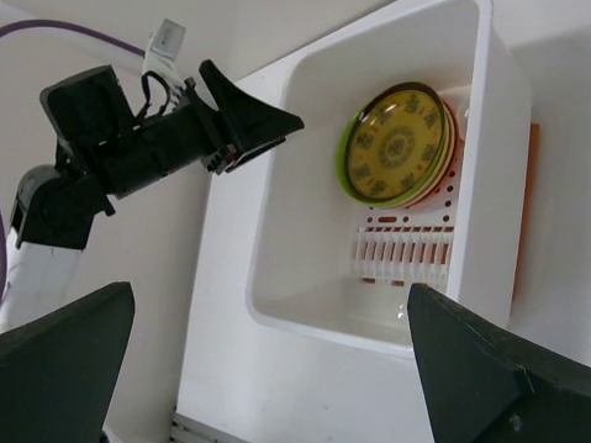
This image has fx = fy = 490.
Determine whether the surface at [121, 133] or the surface at [112, 27] is closer to the camera. Use a full sentence.
Measured from the camera, the closer of the surface at [121, 133] and the surface at [112, 27] is the surface at [121, 133].
So which is further, the surface at [236, 96] or the surface at [460, 136]? Use a full sentence.
Checking the surface at [236, 96] against the surface at [460, 136], the farther from the camera turns out to be the surface at [460, 136].
What's the camera depth reading for the surface at [311, 162]? Use a full sentence.
The camera sees the surface at [311, 162] at a depth of 634 millimeters.
Could you estimate how far the surface at [422, 24] is from the camera? Use a full sentence.
In camera coordinates, the surface at [422, 24] has a depth of 503 millimeters.
How far off is the surface at [404, 77] from whoever took this picture? Use a full sentence.
In this image, the depth of the surface at [404, 77] is roughly 607 millimeters.
How far is the surface at [121, 133] located from the surface at [236, 96]? Use a full sentence.
Between the surface at [121, 133] and the surface at [236, 96], the distance is 118 millimeters.
